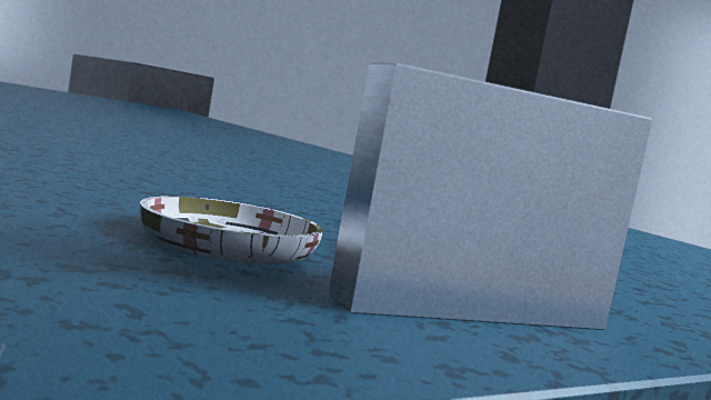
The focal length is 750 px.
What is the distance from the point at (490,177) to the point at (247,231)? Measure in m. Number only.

0.163

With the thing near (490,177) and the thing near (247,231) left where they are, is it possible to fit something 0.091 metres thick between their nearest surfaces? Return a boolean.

false

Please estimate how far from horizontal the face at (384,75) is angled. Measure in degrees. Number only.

90

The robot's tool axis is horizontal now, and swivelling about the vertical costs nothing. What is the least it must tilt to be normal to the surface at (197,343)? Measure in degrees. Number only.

90

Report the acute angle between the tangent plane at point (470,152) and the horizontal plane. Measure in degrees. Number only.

90

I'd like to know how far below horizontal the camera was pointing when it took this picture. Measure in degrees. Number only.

6

